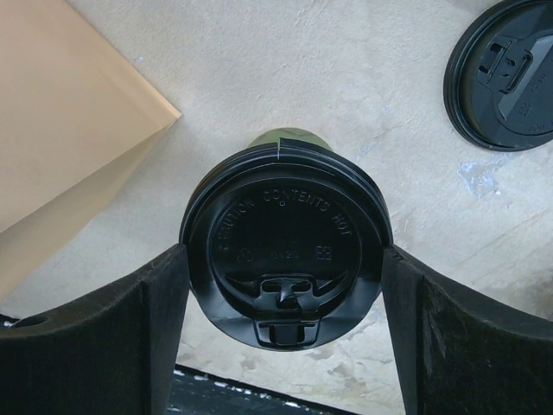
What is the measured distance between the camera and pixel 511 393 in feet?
0.199

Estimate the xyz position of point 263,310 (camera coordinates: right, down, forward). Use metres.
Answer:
(-0.005, 0.042, 0.152)

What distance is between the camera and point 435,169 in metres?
0.249

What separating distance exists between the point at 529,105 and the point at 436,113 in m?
0.051

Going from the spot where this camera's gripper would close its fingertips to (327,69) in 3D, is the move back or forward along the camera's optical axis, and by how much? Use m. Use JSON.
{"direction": "forward", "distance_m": 0.077}

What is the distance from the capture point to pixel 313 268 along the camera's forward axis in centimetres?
14.8

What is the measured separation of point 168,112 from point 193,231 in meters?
0.128

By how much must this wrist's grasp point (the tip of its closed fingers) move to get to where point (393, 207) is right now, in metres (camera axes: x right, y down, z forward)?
(0.079, -0.017, 0.112)

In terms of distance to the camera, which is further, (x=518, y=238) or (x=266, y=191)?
(x=518, y=238)

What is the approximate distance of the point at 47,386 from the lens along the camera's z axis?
61mm

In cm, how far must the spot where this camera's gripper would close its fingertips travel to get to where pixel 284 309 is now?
2.3

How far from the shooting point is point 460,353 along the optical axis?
78mm

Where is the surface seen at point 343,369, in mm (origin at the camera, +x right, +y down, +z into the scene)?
(59, 144, 328)

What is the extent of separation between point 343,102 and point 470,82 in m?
0.073

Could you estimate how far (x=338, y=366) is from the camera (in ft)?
1.071

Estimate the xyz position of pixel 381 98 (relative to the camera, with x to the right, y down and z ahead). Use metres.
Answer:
(0.065, -0.068, 0.232)

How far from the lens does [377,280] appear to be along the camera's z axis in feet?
0.480

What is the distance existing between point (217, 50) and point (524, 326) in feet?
0.697

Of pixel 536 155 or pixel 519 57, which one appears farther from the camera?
pixel 536 155

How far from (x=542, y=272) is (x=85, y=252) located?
0.350 meters

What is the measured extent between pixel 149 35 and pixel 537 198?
0.904 ft

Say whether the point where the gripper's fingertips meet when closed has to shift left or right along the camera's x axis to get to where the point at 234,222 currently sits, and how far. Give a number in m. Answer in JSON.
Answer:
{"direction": "left", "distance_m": 0.019}

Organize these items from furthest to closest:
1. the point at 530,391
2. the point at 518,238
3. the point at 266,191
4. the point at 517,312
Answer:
the point at 518,238 → the point at 266,191 → the point at 517,312 → the point at 530,391

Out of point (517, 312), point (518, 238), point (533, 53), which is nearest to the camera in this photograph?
point (517, 312)

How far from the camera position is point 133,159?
255 millimetres

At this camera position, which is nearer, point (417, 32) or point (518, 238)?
point (417, 32)

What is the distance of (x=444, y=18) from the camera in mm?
212
